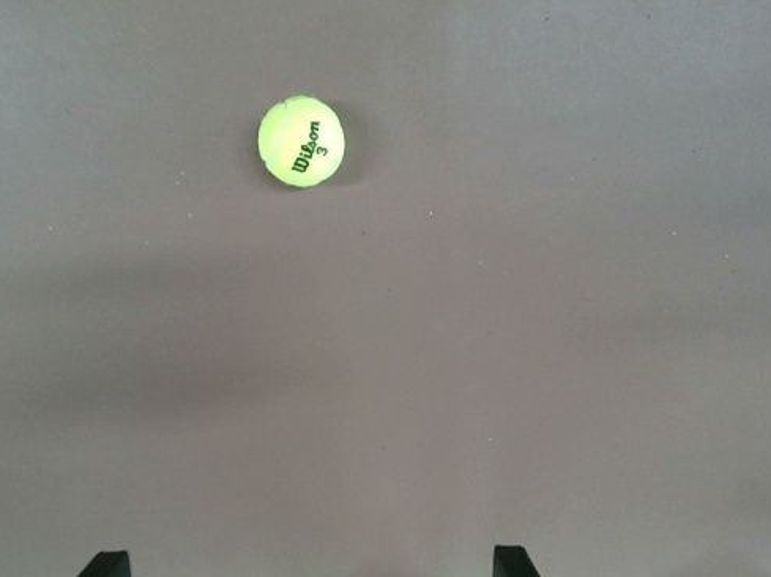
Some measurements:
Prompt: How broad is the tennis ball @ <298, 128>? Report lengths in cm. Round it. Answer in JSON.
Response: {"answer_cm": 6}

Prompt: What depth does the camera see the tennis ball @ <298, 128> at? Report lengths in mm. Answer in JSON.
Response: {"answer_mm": 454}

